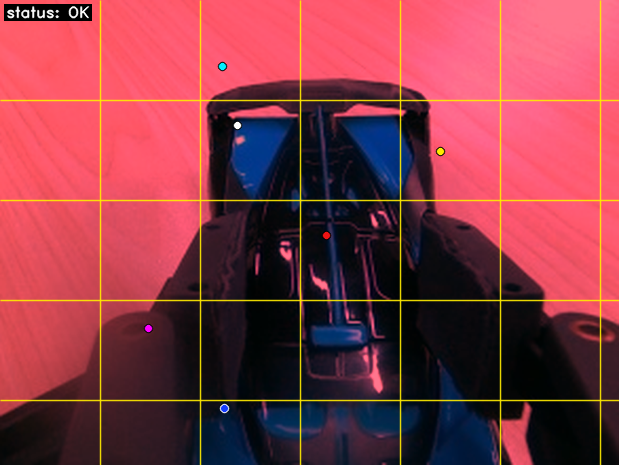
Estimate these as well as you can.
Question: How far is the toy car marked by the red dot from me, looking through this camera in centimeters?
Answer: ~9.6 cm

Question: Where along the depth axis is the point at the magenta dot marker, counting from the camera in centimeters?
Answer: ~6.5 cm

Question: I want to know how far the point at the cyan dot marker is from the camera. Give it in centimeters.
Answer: ~21.0 cm

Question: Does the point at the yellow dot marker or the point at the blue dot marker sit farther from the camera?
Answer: the point at the yellow dot marker

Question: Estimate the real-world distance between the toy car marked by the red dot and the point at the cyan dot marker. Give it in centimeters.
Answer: ~14.4 cm

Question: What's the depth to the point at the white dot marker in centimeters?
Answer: ~13.3 cm

